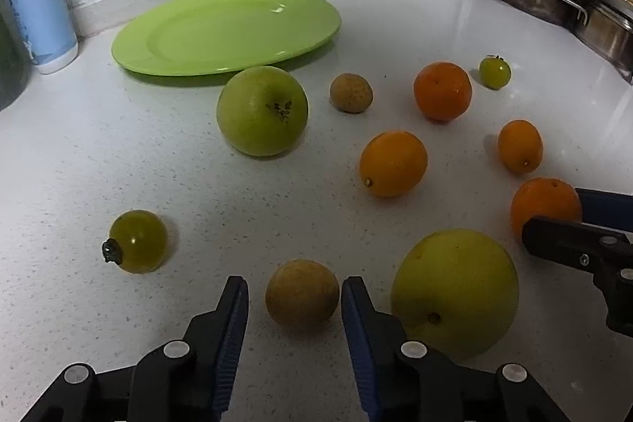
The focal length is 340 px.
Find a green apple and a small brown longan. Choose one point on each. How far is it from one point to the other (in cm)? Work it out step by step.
Green apple: pixel (263, 111), depth ≈ 16.5 cm
Small brown longan: pixel (302, 294), depth ≈ 11.7 cm
Gap across the image ≈ 7.9 cm
Depth gap = 16.5 − 11.7 = 4.8 cm
Total distance = √(gap across the image² + depth gap²) = √(7.9² + 4.8²) = 9.2 cm
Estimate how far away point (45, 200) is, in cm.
17.6
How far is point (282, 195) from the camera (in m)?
0.179
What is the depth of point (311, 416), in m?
0.110
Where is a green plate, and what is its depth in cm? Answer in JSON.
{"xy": [226, 29], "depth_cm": 30.8}
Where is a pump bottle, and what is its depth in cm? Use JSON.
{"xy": [39, 5], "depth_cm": 22.8}
